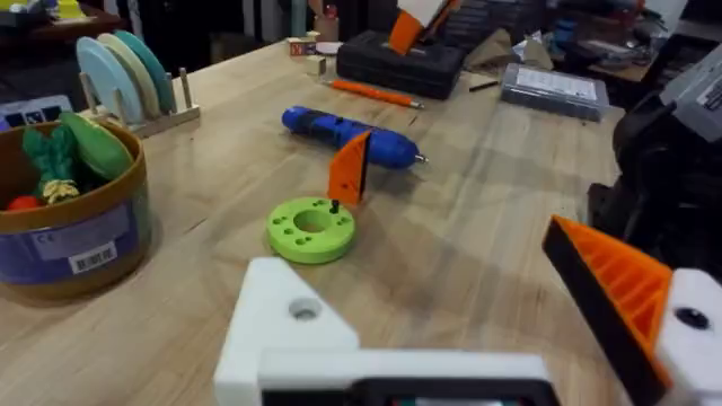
Planning a pinch grasp on the lime-green disc at 309,232: how wide is it? Reply in plain English.
=> It measures about 8.6 cm.
Depth to the lime-green disc at 309,232, please. Reply in plain English.
=> Approximately 43.0 cm.
